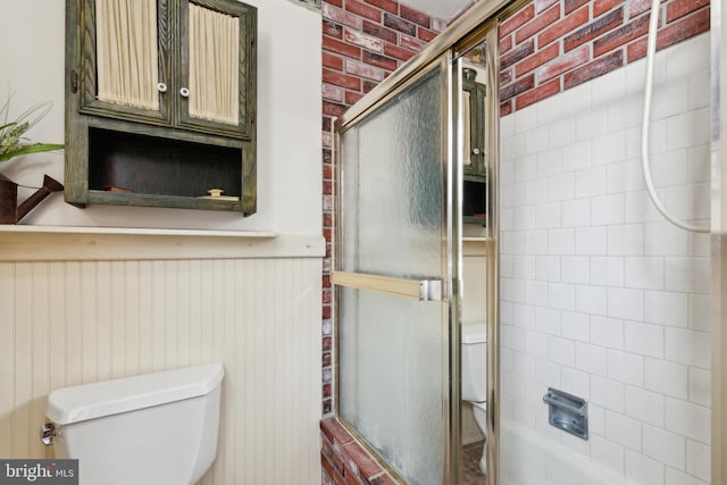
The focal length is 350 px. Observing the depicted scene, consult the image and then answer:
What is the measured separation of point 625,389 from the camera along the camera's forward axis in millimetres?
1150

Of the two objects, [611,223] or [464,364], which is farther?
[611,223]

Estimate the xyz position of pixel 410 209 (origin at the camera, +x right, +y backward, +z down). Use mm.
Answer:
(142, -1063, -99)

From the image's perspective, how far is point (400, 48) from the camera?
166 centimetres

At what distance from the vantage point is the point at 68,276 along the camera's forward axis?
3.46 ft

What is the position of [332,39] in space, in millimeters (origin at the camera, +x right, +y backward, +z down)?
(-131, -1479, -849)

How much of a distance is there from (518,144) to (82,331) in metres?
1.71

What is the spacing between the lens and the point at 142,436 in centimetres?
99

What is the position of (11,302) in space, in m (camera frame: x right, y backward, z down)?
(-0.98, -0.99, 0.17)

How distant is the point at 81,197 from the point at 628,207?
63.7 inches

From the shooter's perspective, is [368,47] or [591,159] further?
[368,47]

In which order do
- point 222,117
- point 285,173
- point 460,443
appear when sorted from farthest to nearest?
1. point 285,173
2. point 222,117
3. point 460,443

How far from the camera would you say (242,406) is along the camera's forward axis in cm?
129

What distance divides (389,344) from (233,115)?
35.4 inches

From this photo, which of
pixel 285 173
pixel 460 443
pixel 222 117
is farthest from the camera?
pixel 285 173

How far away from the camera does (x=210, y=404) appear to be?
3.64 feet

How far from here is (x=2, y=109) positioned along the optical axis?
1002 mm

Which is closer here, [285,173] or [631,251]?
[631,251]

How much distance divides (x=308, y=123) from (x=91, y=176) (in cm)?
76

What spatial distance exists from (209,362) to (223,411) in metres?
0.18

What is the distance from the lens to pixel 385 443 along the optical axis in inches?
47.4

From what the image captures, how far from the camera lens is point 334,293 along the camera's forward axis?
4.87ft

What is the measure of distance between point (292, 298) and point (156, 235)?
522mm
